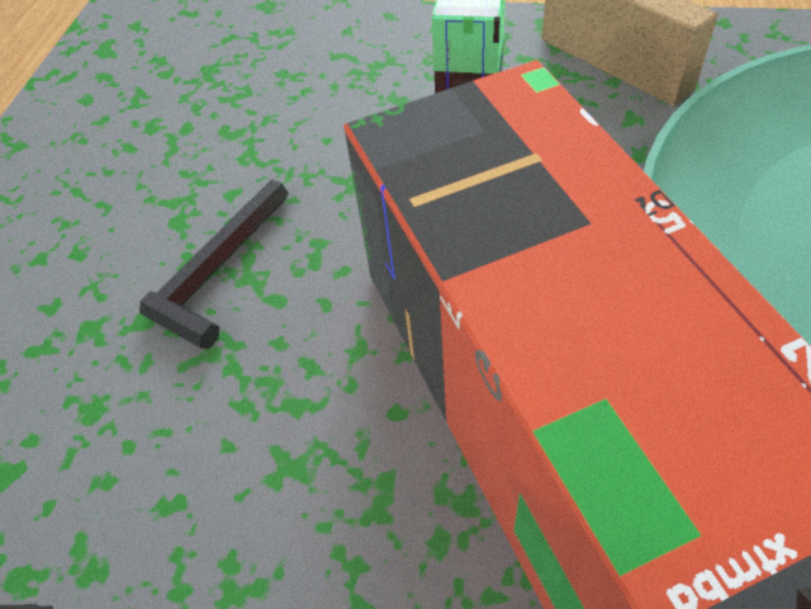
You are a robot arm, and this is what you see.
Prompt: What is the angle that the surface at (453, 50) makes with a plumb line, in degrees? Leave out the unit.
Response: 0

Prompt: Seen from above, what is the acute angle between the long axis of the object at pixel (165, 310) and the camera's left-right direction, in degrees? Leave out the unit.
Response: 58

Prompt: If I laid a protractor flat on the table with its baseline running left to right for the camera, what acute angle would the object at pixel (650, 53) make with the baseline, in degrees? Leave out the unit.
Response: 48

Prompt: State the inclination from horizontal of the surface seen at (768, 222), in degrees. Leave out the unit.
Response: 0

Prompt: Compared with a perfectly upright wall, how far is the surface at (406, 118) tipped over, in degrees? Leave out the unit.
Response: 90

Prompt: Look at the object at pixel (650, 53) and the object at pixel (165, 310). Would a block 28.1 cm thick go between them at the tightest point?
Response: no

